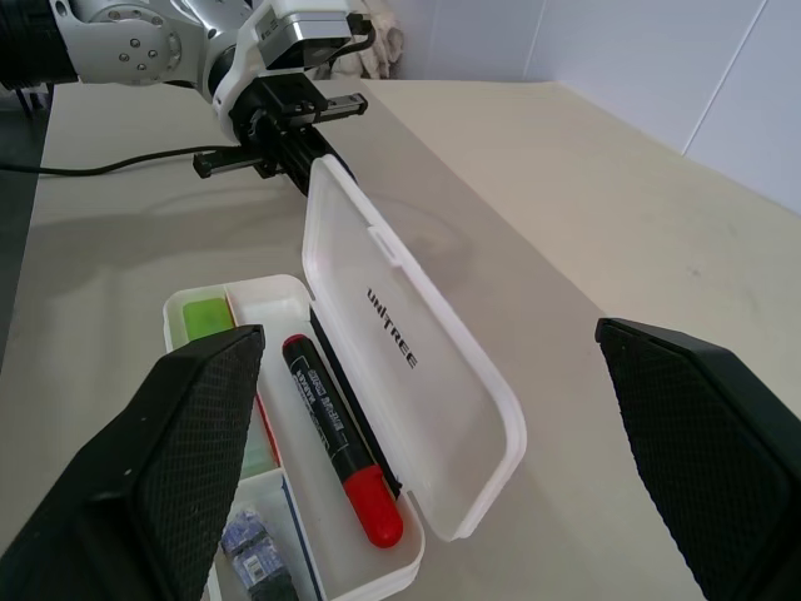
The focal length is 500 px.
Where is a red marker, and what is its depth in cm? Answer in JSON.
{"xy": [359, 475], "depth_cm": 22.7}
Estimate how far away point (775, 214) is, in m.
0.56
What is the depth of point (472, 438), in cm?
18.6
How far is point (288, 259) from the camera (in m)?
0.37
